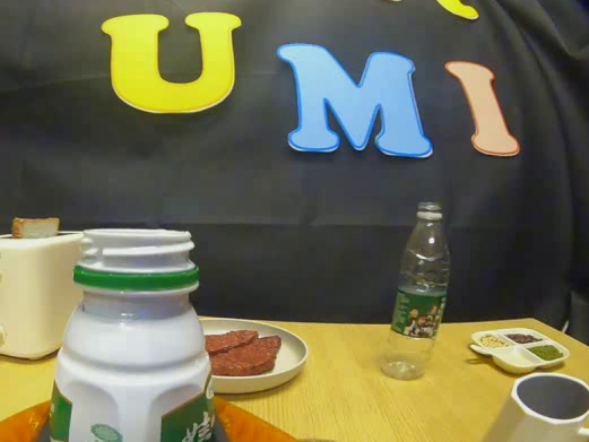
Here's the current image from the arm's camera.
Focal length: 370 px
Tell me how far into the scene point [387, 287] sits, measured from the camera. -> Somewhere near 80.4 cm.
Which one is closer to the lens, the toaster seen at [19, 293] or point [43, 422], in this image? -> Closer: point [43, 422]
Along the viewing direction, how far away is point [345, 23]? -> I'd say 84.1 cm.
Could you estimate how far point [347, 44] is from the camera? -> I'd say 83.3 cm.
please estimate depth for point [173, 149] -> I'd estimate 72.1 cm.
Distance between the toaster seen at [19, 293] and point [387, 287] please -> 71.1 cm
